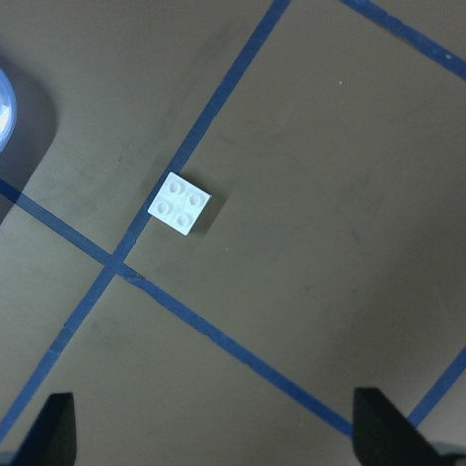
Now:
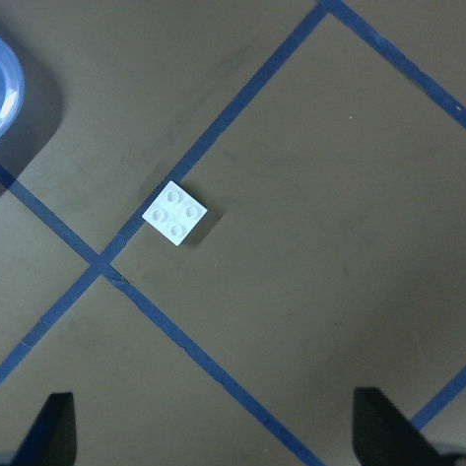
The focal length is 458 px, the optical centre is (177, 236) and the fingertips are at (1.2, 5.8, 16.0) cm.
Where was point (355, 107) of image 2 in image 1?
[344, 72]
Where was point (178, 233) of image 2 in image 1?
[185, 222]
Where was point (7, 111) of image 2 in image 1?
[3, 127]
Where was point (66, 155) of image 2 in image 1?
[66, 162]
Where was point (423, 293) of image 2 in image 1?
[437, 248]
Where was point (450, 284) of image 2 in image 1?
[464, 235]
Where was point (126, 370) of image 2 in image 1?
[154, 364]
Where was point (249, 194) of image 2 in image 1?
[250, 174]
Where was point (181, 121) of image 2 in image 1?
[173, 112]
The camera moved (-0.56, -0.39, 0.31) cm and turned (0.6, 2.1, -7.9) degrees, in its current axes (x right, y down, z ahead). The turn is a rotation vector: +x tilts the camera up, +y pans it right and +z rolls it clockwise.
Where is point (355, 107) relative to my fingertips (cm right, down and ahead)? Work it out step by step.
In image 1: (344, 72)
Lens distortion: small, but there's too little parallax to triangulate reliably
Depth by eye: about 30.5 cm
Right of the camera = (x - centre x) * depth / focal length = (355 - 177) * 30.5 / 458 = 11.9 cm
Down from the camera = (y - centre y) * depth / focal length = (107 - 236) * 30.5 / 458 = -8.6 cm
Offset = (right, down, depth) - fingertips = (11.9, -8.6, 30.5) - (1.2, 5.8, 16.0) = (10.7, -14.4, 14.5) cm
Between the fingers? no
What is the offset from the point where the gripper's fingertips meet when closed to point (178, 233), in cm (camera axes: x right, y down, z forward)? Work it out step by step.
In image 1: (185, 222)
Lens distortion: small
Without the rotation = (185, 222) rotated by (-0.6, -2.1, 7.9) degrees = (170, 227)
Disparity in x = 170 - 178 = -8 px, too small to triangulate
Depth by eye: about 30.4 cm
Right of the camera = (x - centre x) * depth / focal length = (178 - 177) * 30.4 / 458 = 0.1 cm
Down from the camera = (y - centre y) * depth / focal length = (233 - 236) * 30.4 / 458 = -0.2 cm
Offset = (right, down, depth) - fingertips = (0.1, -0.2, 30.4) - (1.2, 5.8, 16.0) = (-1.1, -6.0, 14.4) cm
Between the fingers? no
